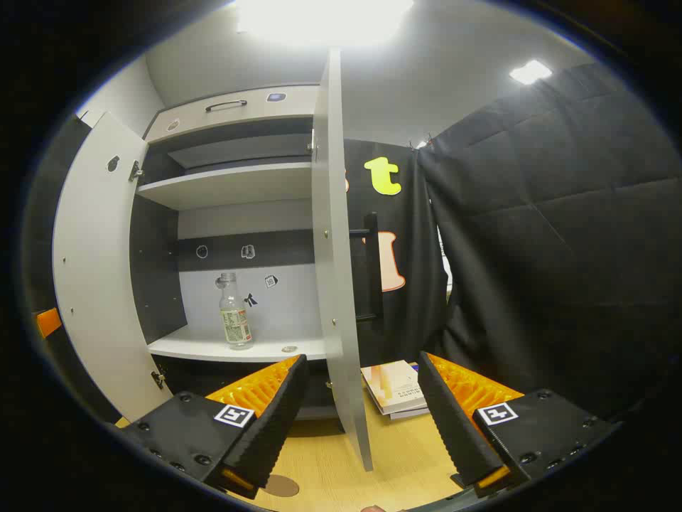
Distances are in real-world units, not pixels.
| est. distance the spot at <377, 144> to the spot at <413, 216> | 566 mm |
| distance from camera to the spot at <439, 184> | 1079 mm |
| camera range to the spot at <521, 387> | 522 mm |
